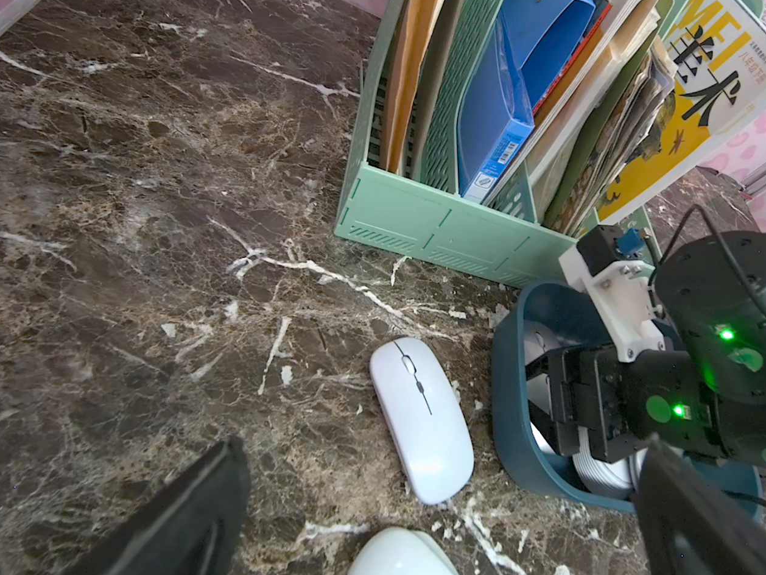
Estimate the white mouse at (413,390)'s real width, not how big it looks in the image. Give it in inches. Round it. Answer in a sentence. In reality, the white mouse at (413,390) is 2 inches wide.
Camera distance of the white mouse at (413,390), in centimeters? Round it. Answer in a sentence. The distance between the lens and the white mouse at (413,390) is 30 centimeters.
